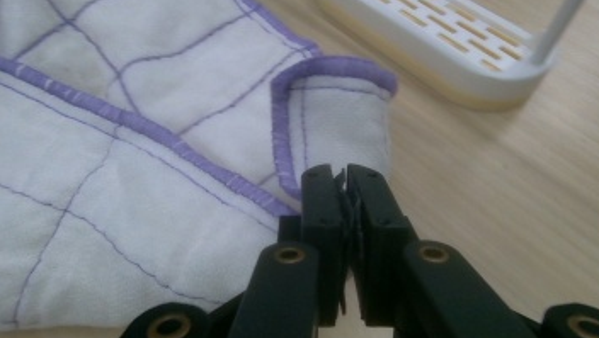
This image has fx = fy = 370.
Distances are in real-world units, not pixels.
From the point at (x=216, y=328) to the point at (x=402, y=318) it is 3.6 cm.
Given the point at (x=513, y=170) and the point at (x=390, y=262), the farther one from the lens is the point at (x=513, y=170).
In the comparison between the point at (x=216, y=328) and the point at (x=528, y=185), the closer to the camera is the point at (x=216, y=328).
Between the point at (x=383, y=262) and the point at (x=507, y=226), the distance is 12.4 cm.
